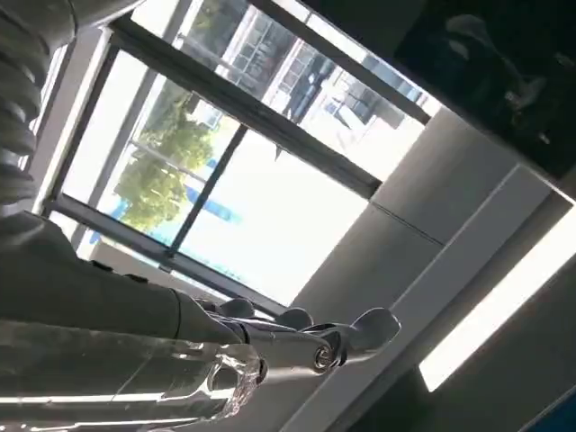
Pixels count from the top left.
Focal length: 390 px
Compute the norm of the vector from the surface at (482, 321) to the surface at (238, 149). -> That's roughly 1.7 m.
Please report the distance between the lens and the surface at (111, 63). -> 2.2 m.
Need the farther of the surface at (514, 365) and the surface at (352, 159) from the camera. -> The surface at (352, 159) is farther.
So how far away from us is the surface at (482, 321) in this picture? -> I'd estimate 1.6 m.
